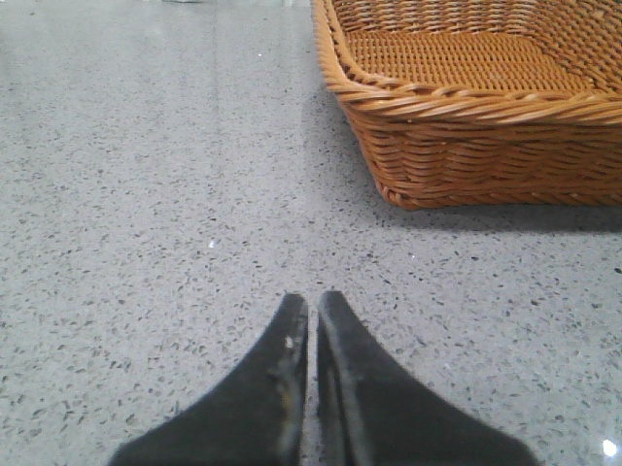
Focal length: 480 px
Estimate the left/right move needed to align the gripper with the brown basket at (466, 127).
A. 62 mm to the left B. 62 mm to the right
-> B
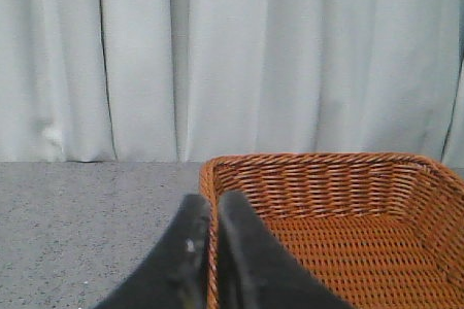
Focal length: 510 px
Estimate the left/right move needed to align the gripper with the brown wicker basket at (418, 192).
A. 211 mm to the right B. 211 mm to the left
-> A
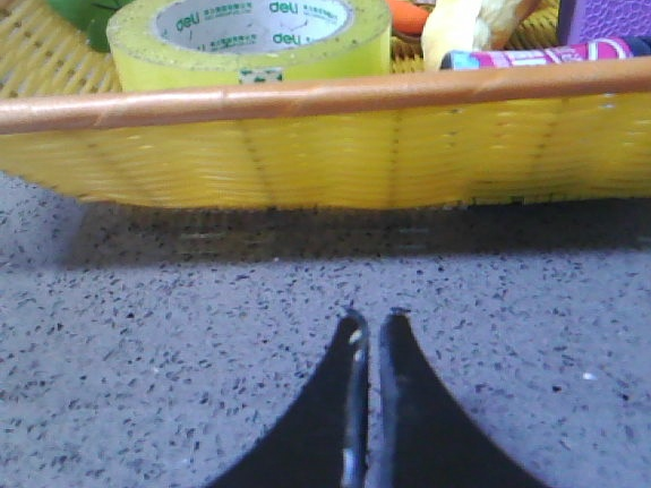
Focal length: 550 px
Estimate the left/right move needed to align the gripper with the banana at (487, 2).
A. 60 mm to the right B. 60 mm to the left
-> A
